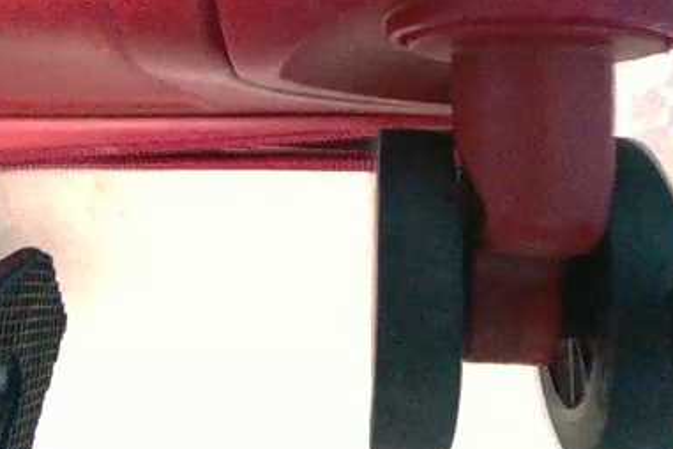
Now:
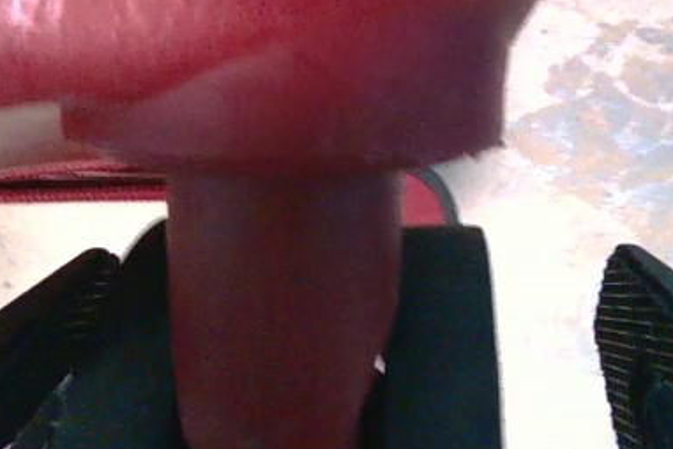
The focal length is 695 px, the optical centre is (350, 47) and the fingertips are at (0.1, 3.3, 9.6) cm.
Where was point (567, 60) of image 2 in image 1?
[647, 92]
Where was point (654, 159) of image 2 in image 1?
out of view
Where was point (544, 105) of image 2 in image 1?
[632, 132]
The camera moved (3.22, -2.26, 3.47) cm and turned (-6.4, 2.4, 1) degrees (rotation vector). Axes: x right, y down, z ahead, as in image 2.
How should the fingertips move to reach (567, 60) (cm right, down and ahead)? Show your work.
In image 1: (647, 92)
Lens distortion: small
Without the rotation = (647, 92) rotated by (6.4, -2.4, -1) degrees = (613, 9)
Parallax in y = 9 - 60 = -51 px
Pixels from centre = 9 - 47 = -38 px
Depth = (focal length * move down - pixels from centre * move ahead) / parallax = (695 * (-2.26) - (-38) * 3.47) / (-51) = (-1570.7 - (-131.86)) / (-51) = -1438.84 / (-51) = 28.2 cm
Right of the camera = (x - centre x) * depth / focal length = (567 - 350) * 28.2 / 695 = 8.8 cm
Down from the camera = (y - centre y) * depth / focal length = (60 - 47) * 28.2 / 695 = 0.5 cm
Offset = (right, down, depth) - fingertips = (8.8, 0.5, 28.2) - (0.1, 3.3, 9.6) = (8.7, -2.8, 18.6) cm
Between the fingers? no
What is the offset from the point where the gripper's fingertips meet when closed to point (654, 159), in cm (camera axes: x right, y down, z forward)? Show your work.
In image 1: out of view, so can't triangulate
Estimated depth ~ 28.4 cm
Right of the camera = (x - centre x) * depth / focal length = (654 - 350) * 28.4 / 695 = 12.4 cm
Down from the camera = (y - centre y) * depth / focal length = (159 - 47) * 28.4 / 695 = 4.6 cm
Offset = (right, down, depth) - fingertips = (12.4, 4.6, 28.4) - (0.1, 3.3, 9.6) = (12.3, 1.3, 18.8) cm
Between the fingers? no
